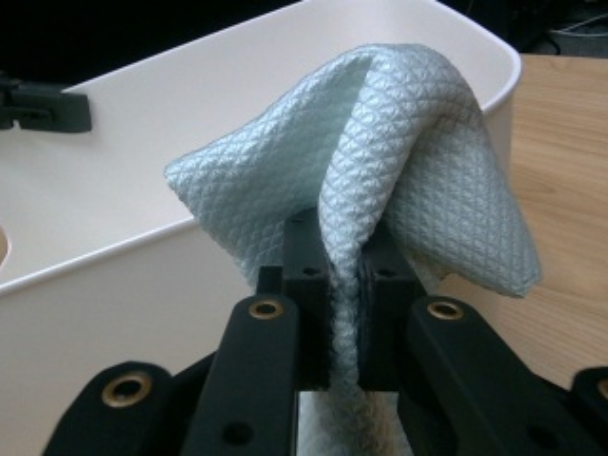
Question: Camera-to-cloth near (x=401, y=162) range?
Answer: 88 millimetres

Question: Checking: how far is the point at (x=432, y=76) from my camera right now?
Answer: 85 millimetres

Question: Say which is nearer to the lens: the point at (x=548, y=278) or the point at (x=409, y=200).
Answer: the point at (x=409, y=200)

Question: So which is further, the point at (x=380, y=363) or the point at (x=565, y=137)?
Answer: the point at (x=565, y=137)

Question: depth of the point at (x=73, y=200)
Answer: 274 millimetres

Question: how far away is the point at (x=116, y=105) from the camera in this shot
Answer: 249 millimetres

